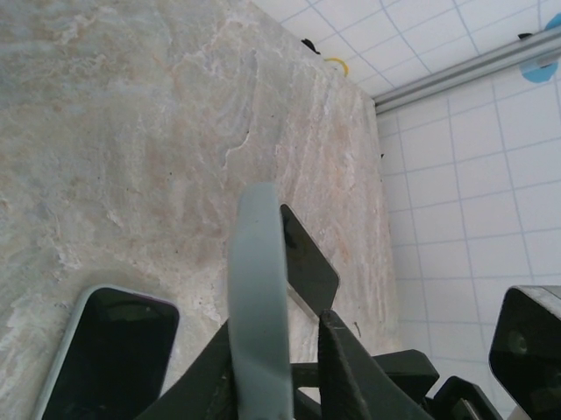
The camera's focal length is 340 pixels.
How far back from the lens is the raised phone case at (261, 289)? [inches] -> ~2.7 in
which one closer to camera, the spot at pixel (212, 296) or the spot at pixel (513, 293)? -> the spot at pixel (513, 293)
Does the spot at pixel (161, 77) appear closer to the camera than the spot at pixel (146, 377) in this picture? Yes or no? -> no
